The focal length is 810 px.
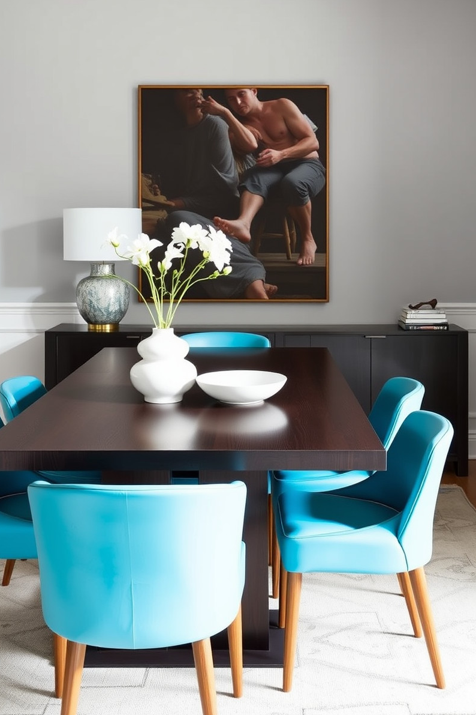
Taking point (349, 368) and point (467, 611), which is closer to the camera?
point (467, 611)

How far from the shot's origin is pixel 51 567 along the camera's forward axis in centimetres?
183

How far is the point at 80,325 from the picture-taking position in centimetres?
484

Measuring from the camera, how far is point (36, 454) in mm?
1940

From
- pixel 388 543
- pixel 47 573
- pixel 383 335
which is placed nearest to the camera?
pixel 47 573

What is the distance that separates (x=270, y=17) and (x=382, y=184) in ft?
3.93

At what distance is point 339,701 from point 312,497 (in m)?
0.60

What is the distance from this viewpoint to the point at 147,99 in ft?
15.8

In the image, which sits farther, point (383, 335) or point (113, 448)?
point (383, 335)

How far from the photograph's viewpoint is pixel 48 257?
4946 mm

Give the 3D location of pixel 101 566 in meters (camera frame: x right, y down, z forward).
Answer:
(-0.30, 0.45, 1.76)

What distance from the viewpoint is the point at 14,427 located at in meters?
2.21

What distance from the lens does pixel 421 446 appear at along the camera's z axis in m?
2.36

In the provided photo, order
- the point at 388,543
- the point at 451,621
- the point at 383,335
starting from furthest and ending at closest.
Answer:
the point at 383,335 → the point at 451,621 → the point at 388,543

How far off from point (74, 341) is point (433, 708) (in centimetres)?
296

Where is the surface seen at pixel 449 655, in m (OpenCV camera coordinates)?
(0.67, 0.94, 2.55)

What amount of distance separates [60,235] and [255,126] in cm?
136

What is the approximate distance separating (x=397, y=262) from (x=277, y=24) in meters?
1.60

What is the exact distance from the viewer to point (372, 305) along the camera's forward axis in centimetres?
496

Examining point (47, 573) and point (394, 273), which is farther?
point (394, 273)

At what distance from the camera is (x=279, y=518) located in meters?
2.41

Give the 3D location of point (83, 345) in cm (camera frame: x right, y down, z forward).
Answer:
(-88, -7, 458)

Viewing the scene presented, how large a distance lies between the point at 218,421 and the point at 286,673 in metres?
0.76
